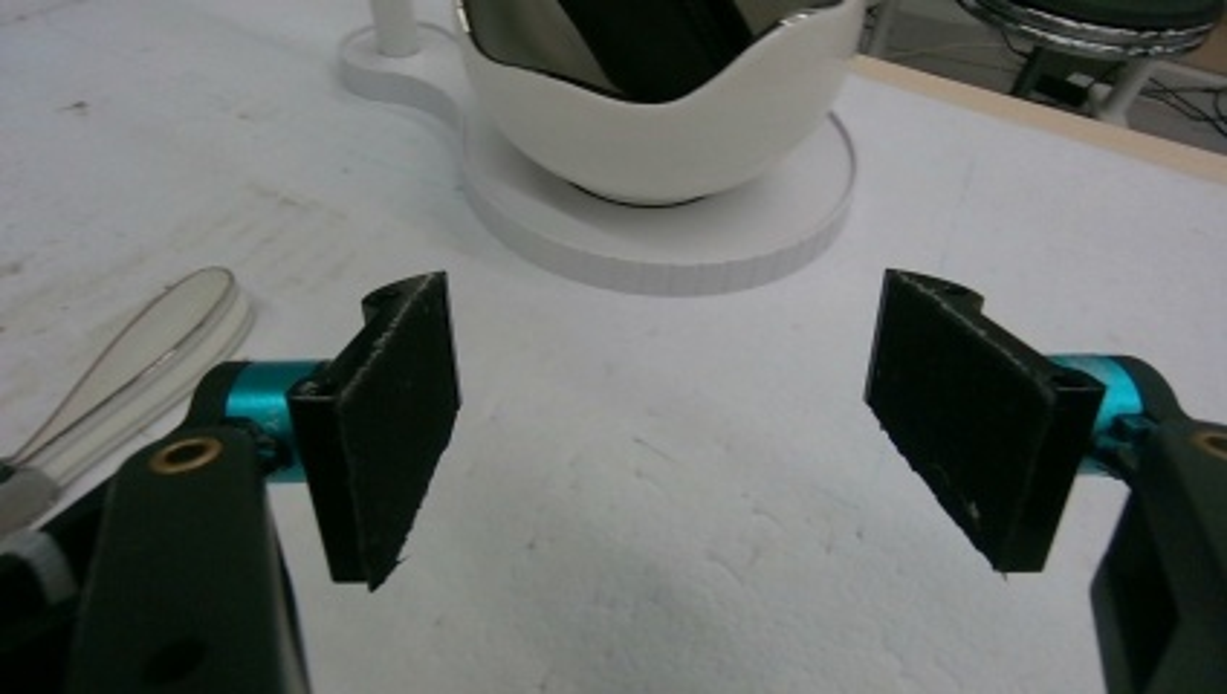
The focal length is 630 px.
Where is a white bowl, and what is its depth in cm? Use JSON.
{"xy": [667, 151], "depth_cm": 18.8}
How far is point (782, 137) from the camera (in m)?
0.20
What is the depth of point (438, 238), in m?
0.24
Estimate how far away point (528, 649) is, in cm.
14.6
